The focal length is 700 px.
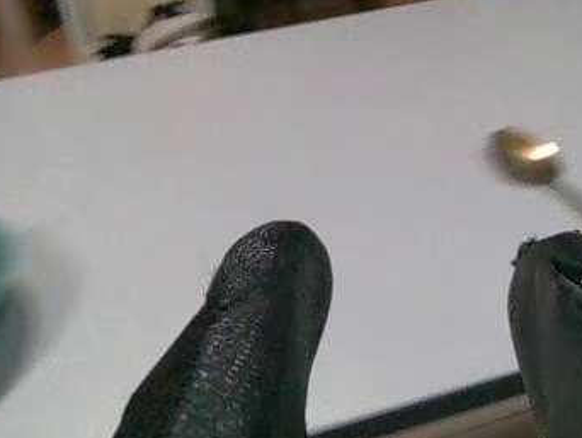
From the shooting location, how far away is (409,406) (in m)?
0.289

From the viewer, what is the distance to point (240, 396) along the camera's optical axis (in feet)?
0.208

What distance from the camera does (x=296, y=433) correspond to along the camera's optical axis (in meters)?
0.069

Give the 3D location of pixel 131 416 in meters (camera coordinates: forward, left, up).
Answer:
(0.066, 0.014, -0.018)

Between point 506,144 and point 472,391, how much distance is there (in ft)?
0.685

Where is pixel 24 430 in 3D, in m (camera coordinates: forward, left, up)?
(0.318, 0.115, -0.092)

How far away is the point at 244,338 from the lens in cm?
7.0

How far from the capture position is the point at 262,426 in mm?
61

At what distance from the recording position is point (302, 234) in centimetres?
9.9

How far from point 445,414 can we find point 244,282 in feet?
0.763

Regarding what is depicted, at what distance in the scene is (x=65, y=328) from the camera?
0.378 meters

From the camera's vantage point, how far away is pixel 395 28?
0.833m

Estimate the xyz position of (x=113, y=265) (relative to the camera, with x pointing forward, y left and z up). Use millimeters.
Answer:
(426, 104, -27)

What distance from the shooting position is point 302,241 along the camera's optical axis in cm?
9.7
